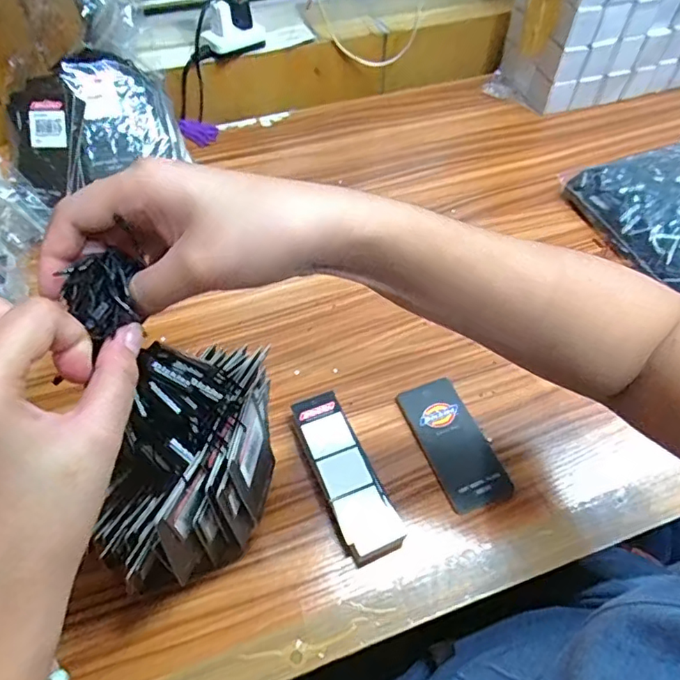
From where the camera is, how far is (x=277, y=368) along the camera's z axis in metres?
0.49

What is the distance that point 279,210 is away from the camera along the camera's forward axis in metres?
0.23

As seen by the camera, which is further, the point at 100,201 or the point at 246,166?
the point at 246,166

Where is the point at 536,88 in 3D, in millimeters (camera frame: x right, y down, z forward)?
(265, -338, 732)

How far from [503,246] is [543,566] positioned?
0.823ft

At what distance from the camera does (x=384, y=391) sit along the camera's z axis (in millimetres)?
477

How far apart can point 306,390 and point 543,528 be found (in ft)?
0.71

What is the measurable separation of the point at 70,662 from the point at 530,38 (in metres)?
0.81

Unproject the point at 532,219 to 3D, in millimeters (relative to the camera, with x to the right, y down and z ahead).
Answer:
(219, -138, 619)

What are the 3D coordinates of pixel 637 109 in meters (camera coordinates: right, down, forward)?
(0.404, -0.312, 0.738)

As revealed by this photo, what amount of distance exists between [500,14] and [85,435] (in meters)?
0.81

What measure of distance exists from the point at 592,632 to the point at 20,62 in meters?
0.68

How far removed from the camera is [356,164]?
0.67m

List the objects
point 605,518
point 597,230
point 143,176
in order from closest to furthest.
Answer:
point 143,176 → point 605,518 → point 597,230

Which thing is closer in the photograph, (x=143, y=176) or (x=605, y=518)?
(x=143, y=176)

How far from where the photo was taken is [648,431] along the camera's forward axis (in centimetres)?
31.4

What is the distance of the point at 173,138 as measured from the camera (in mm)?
571

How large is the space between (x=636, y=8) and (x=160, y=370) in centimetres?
71.1

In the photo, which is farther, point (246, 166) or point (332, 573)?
point (246, 166)

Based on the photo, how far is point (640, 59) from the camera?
2.324 ft

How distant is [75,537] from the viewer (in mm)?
195

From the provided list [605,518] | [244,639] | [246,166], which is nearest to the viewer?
[244,639]

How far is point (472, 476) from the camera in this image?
0.42 m
